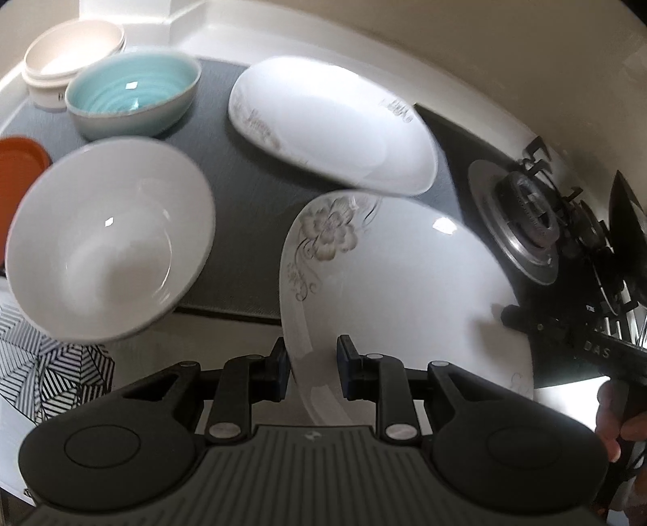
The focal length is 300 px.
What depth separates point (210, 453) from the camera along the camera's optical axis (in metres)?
0.051

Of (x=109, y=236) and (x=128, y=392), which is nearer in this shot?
(x=128, y=392)

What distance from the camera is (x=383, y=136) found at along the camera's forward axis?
0.301 m

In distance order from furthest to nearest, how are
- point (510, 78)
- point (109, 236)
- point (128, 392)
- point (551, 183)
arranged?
point (551, 183) → point (510, 78) → point (109, 236) → point (128, 392)

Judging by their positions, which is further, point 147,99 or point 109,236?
point 147,99

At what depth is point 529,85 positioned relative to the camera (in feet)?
1.267

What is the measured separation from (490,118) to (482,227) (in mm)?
329

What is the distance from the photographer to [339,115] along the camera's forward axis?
0.291 meters

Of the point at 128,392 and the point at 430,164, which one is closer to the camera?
the point at 128,392

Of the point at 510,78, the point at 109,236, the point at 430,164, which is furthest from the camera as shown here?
the point at 510,78

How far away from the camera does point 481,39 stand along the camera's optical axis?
0.336 m

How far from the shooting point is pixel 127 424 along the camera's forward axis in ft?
0.176

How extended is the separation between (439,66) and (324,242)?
442mm

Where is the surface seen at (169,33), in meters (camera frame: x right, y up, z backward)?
(-0.200, 0.311, -0.272)

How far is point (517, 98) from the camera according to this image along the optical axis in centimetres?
41.9

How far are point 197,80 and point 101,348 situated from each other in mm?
191

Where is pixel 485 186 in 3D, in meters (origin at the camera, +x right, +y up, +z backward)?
(0.212, 0.104, -0.337)

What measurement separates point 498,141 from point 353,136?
0.365m

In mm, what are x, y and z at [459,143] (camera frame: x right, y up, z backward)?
(201, 178, -374)

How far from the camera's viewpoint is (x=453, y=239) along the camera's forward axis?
0.217 meters

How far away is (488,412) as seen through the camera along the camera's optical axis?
61mm

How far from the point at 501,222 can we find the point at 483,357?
7.48 inches

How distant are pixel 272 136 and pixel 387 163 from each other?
0.379 ft
